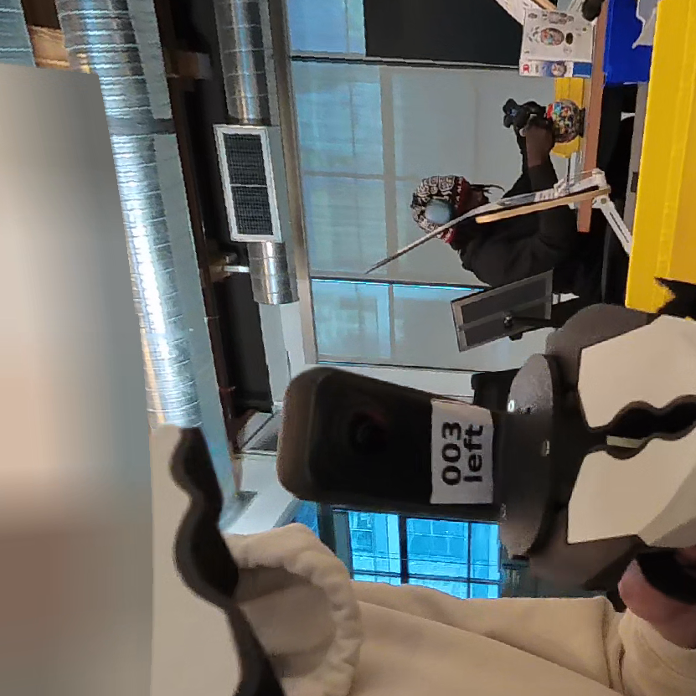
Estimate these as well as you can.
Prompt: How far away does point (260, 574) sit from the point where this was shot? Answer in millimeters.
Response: 378 mm

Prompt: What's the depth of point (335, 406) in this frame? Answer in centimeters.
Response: 23.0 cm

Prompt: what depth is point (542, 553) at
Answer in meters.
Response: 0.210 m

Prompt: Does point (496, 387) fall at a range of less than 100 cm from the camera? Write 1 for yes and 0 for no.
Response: 0

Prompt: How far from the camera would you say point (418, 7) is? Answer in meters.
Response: 3.708 m

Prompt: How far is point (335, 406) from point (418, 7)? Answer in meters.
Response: 3.868 m

